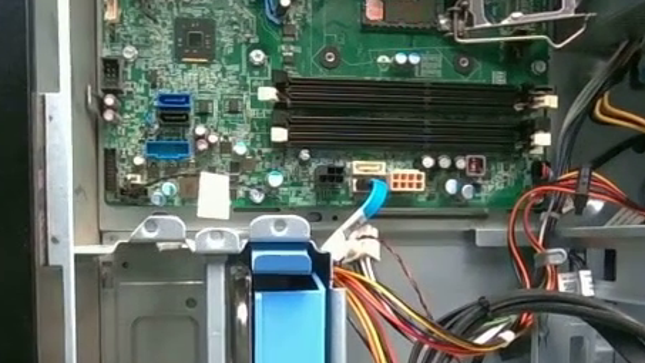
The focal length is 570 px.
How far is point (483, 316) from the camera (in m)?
0.28
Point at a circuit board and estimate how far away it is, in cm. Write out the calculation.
Location: (329, 16)
Endpoints: (101, 63), (546, 63)
Size in the image = 546 - 101 = 445 px
True size ≈ 24.3 cm
Distance = focal length × true size / size in the image = 570 × 24.3 / 445 = 31.1 cm
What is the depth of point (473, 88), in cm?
30.8
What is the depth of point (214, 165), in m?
0.30
